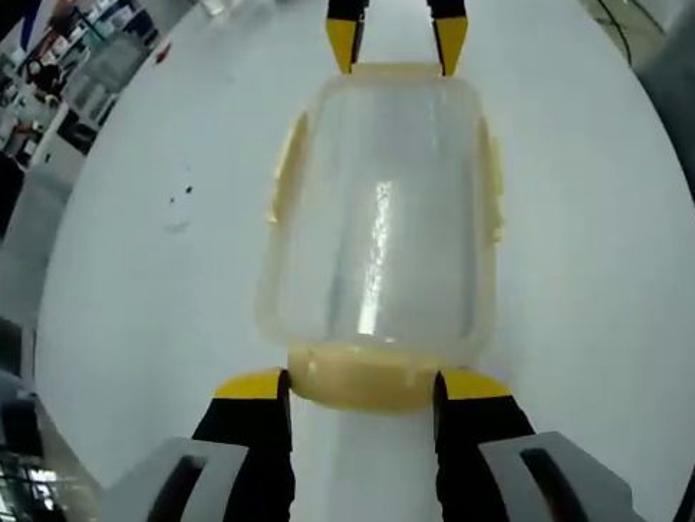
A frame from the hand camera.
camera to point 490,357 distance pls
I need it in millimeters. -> 191 millimeters
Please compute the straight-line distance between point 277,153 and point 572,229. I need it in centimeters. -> 29.4 centimeters
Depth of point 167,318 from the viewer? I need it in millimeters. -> 293 millimeters
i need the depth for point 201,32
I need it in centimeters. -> 57.7 centimeters
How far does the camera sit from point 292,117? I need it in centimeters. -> 32.1 centimeters
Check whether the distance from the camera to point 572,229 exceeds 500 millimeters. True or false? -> false
